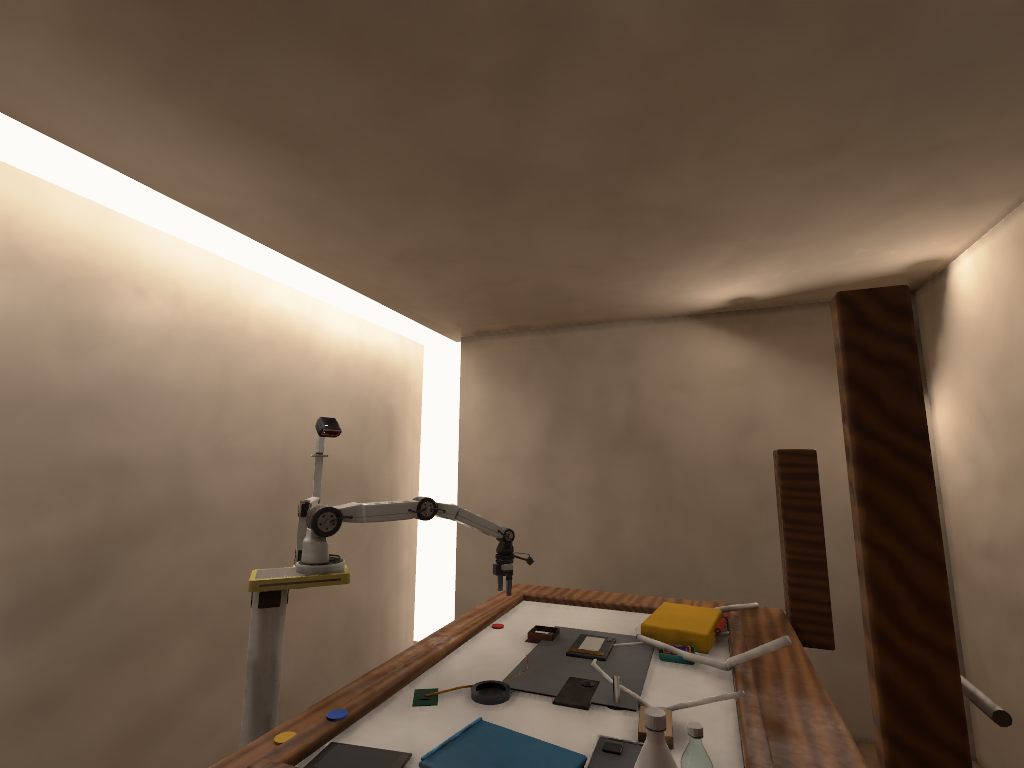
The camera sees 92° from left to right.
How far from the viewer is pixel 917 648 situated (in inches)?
22.04

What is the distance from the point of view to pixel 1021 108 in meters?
1.297

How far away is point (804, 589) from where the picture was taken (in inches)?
74.61

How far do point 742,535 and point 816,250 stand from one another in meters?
1.551

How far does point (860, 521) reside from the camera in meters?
0.599

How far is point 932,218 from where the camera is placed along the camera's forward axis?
6.128 feet

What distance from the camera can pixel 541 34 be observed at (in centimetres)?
108.4

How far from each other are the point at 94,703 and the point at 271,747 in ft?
3.933

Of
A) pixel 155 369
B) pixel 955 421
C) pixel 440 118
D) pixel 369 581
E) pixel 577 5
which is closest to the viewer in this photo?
pixel 577 5

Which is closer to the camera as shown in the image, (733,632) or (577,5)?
(577,5)

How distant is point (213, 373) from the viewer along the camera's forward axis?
2182 millimetres

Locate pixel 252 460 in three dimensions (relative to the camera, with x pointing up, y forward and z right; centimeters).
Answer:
(-36.0, 234.6, -122.1)

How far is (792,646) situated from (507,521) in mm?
1901

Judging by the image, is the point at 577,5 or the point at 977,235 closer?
the point at 577,5

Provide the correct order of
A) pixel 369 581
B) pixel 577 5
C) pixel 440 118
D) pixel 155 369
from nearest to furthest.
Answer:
pixel 577 5 → pixel 440 118 → pixel 155 369 → pixel 369 581

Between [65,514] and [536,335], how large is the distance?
2526mm

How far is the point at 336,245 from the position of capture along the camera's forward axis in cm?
212.7

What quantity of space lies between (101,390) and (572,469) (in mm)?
2375

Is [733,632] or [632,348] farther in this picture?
[632,348]

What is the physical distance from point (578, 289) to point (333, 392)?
151.1 cm

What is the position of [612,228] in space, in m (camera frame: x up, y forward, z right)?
(0.612, 1.961, 0.395)

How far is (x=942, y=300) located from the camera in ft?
7.764

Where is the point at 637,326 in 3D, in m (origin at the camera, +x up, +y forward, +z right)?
(0.365, 3.168, 0.797)
